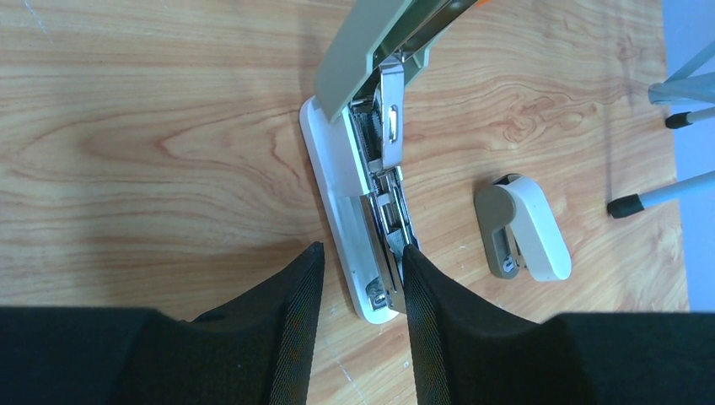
From where the camera is, is the surface at (544,45) the more distant one compared to the surface at (370,235)? (Y/N)
Y.
Find the depth of the surface at (432,52). Tell me briefly.
0.206 metres, roughly.
Please verify whether the lens is less than 0.06 metres from the surface at (70,261). (Y/N)
N.
How far from the camera would you say the surface at (243,302) is? Tell me briefly.
Maybe 0.086 metres.
Quick one: depth of the surface at (160,304)? Tell me briefly.
Around 0.121 metres.
Check whether the distance from the camera to the surface at (212,181) is below 0.07 metres. (Y/N)
N.
